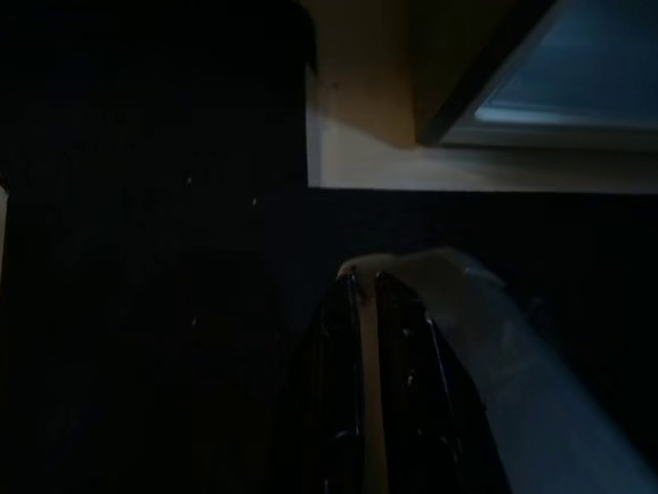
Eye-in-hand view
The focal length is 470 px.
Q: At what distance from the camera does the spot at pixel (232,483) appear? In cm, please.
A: about 40.0 centimeters
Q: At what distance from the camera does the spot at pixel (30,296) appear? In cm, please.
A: about 41.8 centimeters
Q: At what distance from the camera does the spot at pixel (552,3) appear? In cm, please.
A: about 24.9 centimeters
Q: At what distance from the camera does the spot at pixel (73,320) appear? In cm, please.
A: about 41.7 centimeters
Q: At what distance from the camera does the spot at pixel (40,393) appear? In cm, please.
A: about 40.4 centimeters
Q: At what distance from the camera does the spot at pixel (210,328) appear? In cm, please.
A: about 42.3 centimeters
